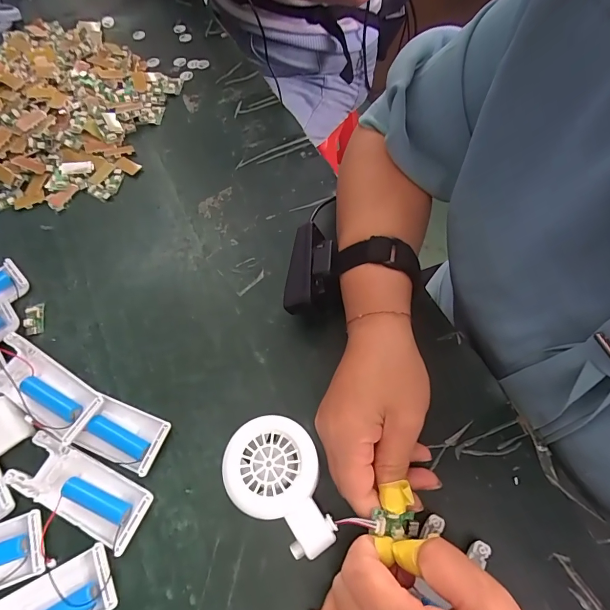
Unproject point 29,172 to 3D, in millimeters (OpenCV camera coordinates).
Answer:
(-297, -142, 408)

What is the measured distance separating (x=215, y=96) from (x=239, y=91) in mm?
30

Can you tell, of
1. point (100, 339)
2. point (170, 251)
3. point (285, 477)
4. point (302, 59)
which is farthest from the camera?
point (302, 59)

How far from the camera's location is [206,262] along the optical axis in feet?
1.177

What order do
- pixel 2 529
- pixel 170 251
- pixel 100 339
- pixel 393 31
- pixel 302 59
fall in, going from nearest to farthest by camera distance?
pixel 2 529
pixel 100 339
pixel 170 251
pixel 302 59
pixel 393 31

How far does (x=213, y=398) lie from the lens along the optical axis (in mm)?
299

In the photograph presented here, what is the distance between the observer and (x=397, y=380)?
235 mm

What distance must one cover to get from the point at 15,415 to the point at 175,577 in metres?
0.170

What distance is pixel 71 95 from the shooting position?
0.439 meters

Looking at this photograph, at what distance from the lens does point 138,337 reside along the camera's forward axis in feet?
1.079

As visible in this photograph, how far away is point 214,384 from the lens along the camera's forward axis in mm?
303

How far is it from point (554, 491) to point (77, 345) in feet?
1.260

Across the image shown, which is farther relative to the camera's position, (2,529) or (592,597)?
(2,529)

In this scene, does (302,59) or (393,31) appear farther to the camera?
(393,31)

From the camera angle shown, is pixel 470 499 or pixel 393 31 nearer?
pixel 470 499

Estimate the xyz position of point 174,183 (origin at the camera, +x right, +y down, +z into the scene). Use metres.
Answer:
(-0.136, -0.128, 0.397)

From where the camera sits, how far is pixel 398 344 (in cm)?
24.4

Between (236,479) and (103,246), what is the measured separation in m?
0.271

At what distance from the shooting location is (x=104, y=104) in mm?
437

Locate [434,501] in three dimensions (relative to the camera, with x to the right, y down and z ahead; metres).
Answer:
(0.090, 0.136, 0.263)

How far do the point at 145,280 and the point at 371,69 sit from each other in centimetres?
67.0

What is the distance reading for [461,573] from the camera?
19.0 centimetres

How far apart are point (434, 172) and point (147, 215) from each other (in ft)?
0.916
